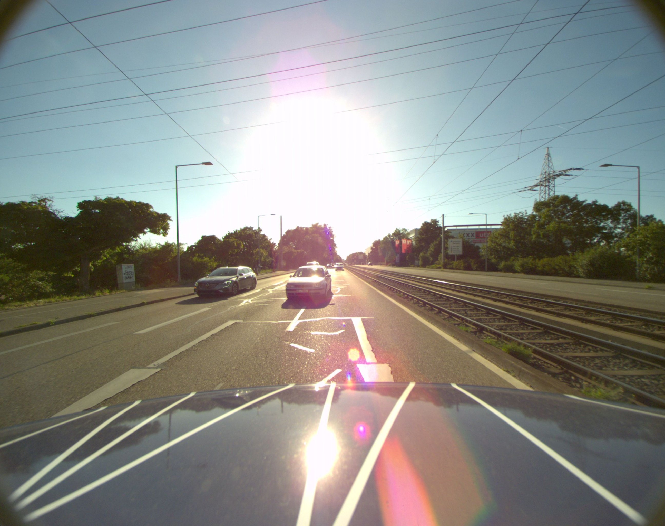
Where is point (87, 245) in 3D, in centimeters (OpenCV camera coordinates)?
(-1168, -97, 1107)

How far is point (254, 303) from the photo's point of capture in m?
10.0

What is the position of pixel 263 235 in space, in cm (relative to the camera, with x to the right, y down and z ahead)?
(-1404, -597, 4651)

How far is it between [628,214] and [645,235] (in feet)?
62.5

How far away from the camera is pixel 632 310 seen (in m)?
7.75

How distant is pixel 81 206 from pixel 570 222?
1979 inches

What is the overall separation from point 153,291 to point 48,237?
4.77m

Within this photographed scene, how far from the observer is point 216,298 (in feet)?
38.3

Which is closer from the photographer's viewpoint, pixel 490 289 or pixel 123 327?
pixel 123 327

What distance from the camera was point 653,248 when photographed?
52.1 ft

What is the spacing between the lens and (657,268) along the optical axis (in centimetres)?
1577

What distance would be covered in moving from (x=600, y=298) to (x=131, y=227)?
21.7 meters

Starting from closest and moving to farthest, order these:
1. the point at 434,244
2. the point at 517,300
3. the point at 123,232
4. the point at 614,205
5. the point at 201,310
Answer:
1. the point at 201,310
2. the point at 517,300
3. the point at 123,232
4. the point at 614,205
5. the point at 434,244

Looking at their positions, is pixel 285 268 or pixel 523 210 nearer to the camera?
pixel 523 210

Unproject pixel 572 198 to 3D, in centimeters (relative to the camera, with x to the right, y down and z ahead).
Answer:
(3232, -907, 3160)

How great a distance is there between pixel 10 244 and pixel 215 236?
43.8 feet

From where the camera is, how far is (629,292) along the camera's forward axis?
12.7 meters

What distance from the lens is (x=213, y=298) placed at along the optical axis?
11.6 meters

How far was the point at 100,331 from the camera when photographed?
20.2 feet

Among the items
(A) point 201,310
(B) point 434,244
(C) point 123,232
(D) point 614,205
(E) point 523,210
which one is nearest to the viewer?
(A) point 201,310

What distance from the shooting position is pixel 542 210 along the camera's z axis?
3544 centimetres

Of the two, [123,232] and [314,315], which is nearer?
[314,315]

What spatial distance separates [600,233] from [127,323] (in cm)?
4220
